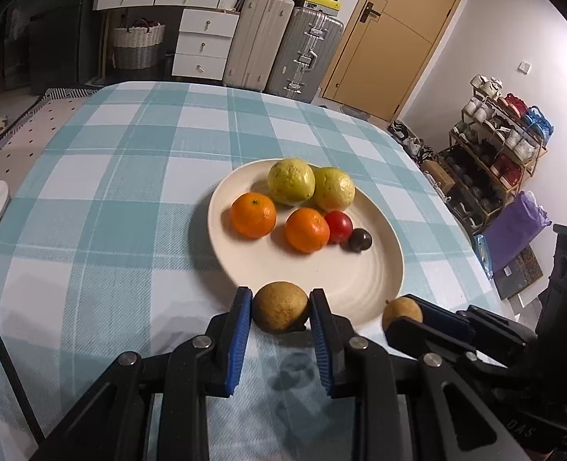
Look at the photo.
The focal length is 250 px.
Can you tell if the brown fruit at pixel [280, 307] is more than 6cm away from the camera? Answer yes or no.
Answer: yes
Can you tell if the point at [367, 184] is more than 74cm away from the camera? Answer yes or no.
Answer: no
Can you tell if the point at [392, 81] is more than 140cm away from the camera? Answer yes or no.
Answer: yes
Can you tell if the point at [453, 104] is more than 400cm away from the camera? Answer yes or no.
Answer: no
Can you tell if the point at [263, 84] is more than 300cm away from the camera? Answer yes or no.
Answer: no
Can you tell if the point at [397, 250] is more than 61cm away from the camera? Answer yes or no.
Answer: no
